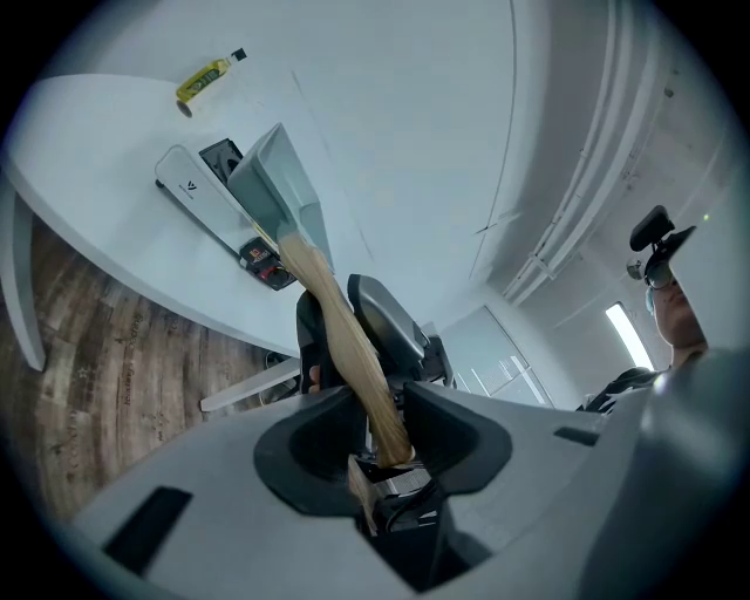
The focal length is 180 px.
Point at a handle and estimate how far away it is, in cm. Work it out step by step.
Position in the image: (349, 348)
Endpoints: (330, 355), (367, 337)
Span in pixels = √((367 − 330)² + (355 − 337)²) = 41 px
Actual span ≈ 2.5 cm
Distance from the camera = focal length × actual span / span in pixels = 180 × 2.5 / 41 = 11.0 cm
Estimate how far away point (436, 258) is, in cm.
144.9
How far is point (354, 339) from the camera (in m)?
0.102
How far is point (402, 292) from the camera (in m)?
1.640
